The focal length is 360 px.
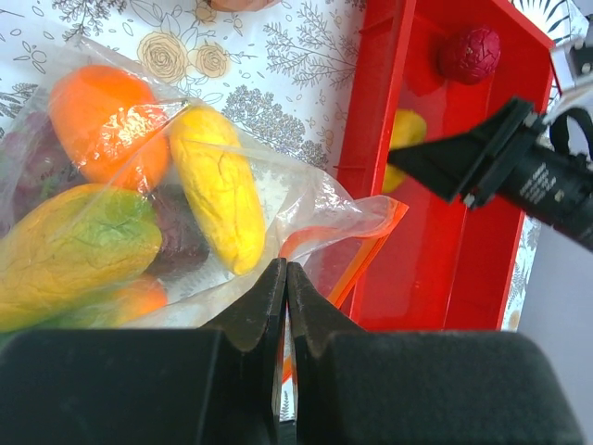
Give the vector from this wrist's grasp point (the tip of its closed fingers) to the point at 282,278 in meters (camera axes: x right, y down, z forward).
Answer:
(-0.001, -0.001, -0.030)

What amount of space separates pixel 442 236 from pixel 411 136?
200 millimetres

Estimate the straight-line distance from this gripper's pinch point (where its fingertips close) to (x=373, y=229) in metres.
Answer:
0.060

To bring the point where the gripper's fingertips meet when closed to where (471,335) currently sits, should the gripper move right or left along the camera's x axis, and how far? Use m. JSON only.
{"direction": "right", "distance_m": 0.018}

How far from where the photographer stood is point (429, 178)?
13.44 inches

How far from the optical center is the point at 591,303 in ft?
2.137

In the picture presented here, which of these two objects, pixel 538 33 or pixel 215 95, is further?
pixel 538 33

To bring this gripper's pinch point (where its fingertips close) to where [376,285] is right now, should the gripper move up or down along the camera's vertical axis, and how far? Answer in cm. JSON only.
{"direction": "down", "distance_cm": 5.6}

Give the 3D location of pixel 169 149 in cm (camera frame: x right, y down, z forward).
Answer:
(-7.6, -4.9, 23.1)

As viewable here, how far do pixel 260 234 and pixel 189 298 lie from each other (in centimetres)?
7.3

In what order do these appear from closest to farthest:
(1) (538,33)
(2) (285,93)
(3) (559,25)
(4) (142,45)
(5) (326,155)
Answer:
(4) (142,45) → (2) (285,93) → (5) (326,155) → (1) (538,33) → (3) (559,25)

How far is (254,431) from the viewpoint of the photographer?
0.062 metres

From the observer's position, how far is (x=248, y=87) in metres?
0.332

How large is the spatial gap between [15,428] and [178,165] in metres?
0.217

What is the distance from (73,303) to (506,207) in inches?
20.28

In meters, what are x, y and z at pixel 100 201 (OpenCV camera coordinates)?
(-0.106, -0.014, 0.203)

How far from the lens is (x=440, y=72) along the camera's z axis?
459 mm

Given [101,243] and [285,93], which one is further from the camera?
[285,93]

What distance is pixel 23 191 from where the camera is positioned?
0.236 metres

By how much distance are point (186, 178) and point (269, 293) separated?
0.497ft

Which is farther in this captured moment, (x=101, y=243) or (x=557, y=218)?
(x=557, y=218)

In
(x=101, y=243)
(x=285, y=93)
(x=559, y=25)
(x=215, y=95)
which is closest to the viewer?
(x=101, y=243)

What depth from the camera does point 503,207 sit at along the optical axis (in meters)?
0.496

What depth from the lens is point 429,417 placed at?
0.028 metres

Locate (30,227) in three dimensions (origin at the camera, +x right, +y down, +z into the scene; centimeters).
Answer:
(-13.6, 0.1, 18.8)

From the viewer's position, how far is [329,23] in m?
0.367

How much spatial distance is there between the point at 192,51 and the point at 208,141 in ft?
0.389
